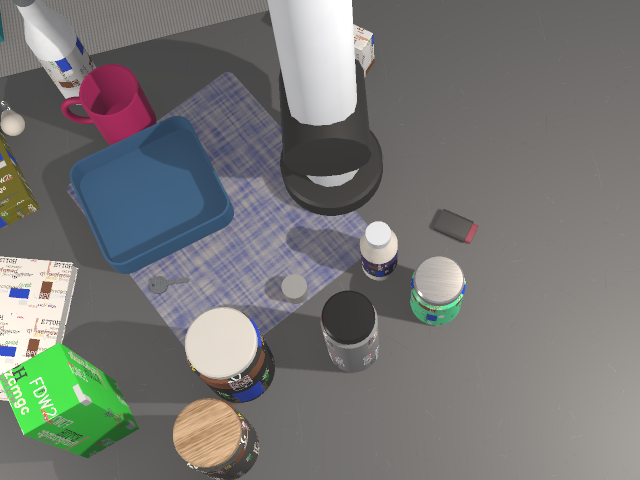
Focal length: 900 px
What's the spatial distance between the jar at pixel (215,439) and the mug at pixel (111,98), in m? Just the number. 0.528
Please tell me the depth of the jar at pixel (215,439) as seen from the camera. [m] Just the number. 0.967
How much more remote from the camera is the mug at pixel (111,98) than the box at pixel (67,402), in m? Just the number. 0.331
